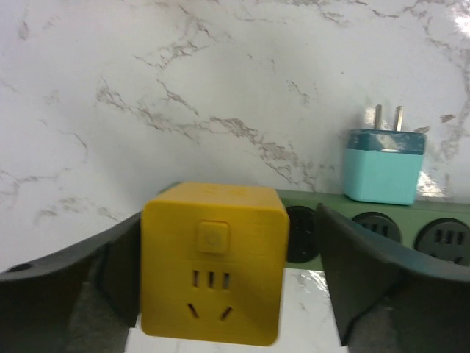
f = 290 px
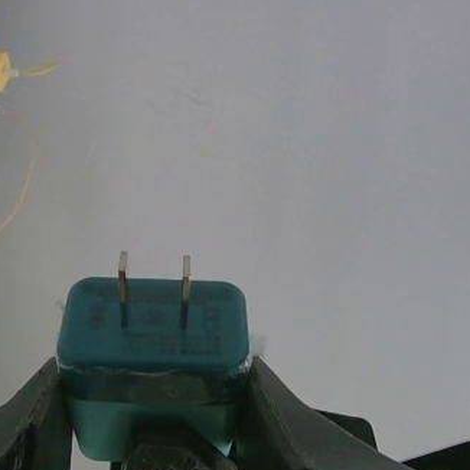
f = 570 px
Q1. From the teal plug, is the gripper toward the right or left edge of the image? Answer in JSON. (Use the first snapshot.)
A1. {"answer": "left"}

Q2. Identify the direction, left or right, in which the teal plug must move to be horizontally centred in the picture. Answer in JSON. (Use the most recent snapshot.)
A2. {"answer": "right"}

